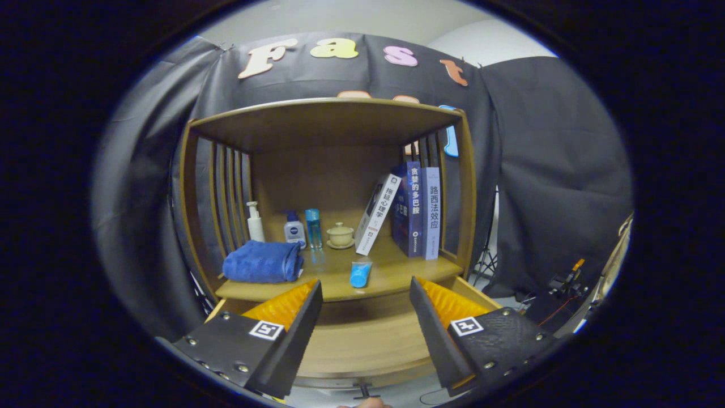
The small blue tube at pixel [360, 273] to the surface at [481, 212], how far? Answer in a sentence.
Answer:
The distance is about 86.3 centimeters.
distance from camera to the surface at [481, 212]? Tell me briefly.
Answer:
Estimated at 88.3 centimeters.
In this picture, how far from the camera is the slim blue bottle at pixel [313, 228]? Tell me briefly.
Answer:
Estimated at 52.2 centimeters.
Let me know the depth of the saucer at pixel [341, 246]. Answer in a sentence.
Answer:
Its depth is about 52.7 centimeters.
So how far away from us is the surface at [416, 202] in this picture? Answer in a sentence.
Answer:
The surface at [416, 202] sits about 42.7 centimeters away.
